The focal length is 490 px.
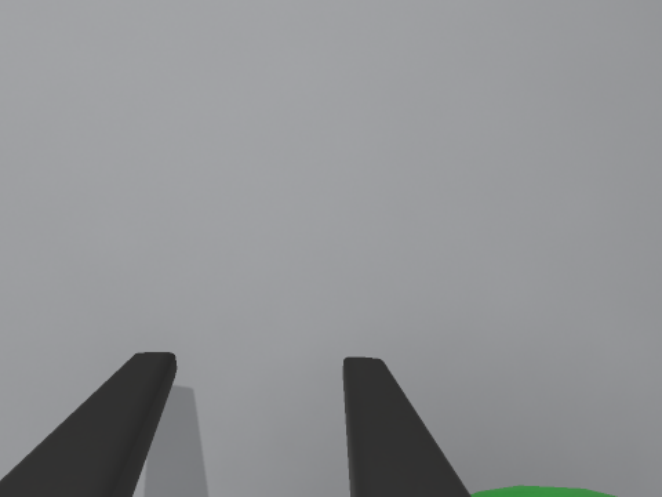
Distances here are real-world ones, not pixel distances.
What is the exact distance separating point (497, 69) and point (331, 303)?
0.226ft

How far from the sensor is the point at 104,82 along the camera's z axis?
0.102 m

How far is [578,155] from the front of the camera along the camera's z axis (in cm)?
12.2

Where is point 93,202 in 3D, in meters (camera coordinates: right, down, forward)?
(-0.050, -0.010, 0.100)

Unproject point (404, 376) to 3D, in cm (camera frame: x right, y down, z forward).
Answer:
(1.7, 2.9, 11.1)

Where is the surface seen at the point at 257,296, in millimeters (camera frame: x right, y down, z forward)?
(-16, 10, 106)

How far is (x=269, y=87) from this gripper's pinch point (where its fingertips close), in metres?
0.061

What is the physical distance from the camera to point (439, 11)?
0.118 metres

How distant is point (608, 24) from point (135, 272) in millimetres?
129

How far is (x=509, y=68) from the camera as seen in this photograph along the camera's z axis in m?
0.120

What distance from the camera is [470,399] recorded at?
0.113 meters

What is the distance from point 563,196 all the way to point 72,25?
119 millimetres

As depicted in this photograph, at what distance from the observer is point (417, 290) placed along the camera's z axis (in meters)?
0.113

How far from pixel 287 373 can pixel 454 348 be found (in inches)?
1.53

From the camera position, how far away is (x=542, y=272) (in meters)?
0.119

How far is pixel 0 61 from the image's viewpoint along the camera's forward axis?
98mm

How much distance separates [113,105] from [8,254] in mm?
38

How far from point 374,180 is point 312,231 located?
0.019 meters

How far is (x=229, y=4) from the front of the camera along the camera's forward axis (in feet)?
0.355
